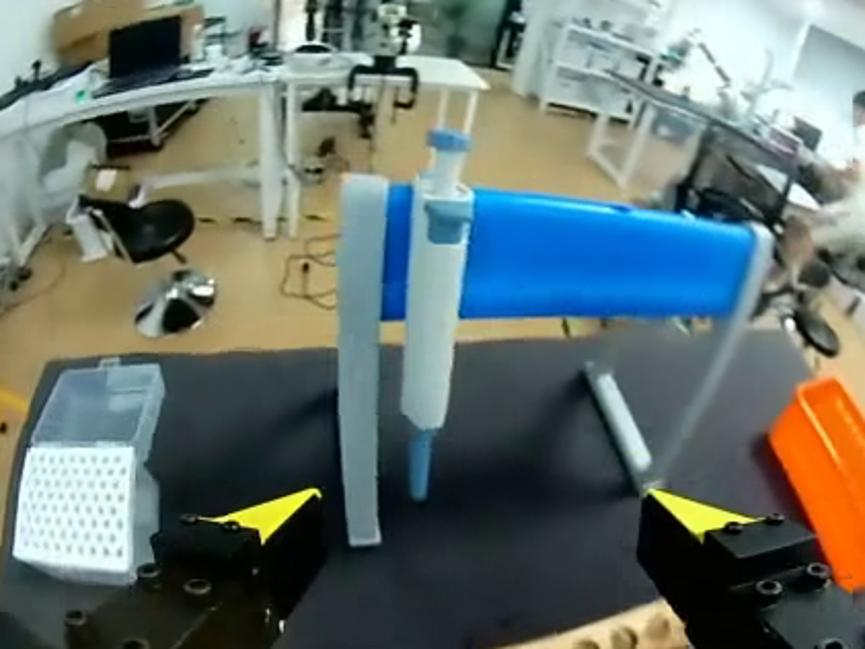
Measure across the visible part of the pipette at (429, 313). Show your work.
Actual size ≈ 2.4 cm
Opposite edges: (405, 312), (456, 316)
Size in pixels = √((456 - 405)² + (316 - 312)²) = 51 px
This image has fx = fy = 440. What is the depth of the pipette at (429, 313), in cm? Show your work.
Distance = focal length × actual size / size in pixels = 440 × 2.4 / 51 = 20.7 cm
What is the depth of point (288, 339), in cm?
140.4
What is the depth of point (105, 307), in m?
1.280
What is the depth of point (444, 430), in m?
0.421
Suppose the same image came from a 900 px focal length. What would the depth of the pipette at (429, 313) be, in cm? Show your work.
Distance = focal length × actual size / size in pixels = 900 × 2.4 / 51 = 42.4 cm
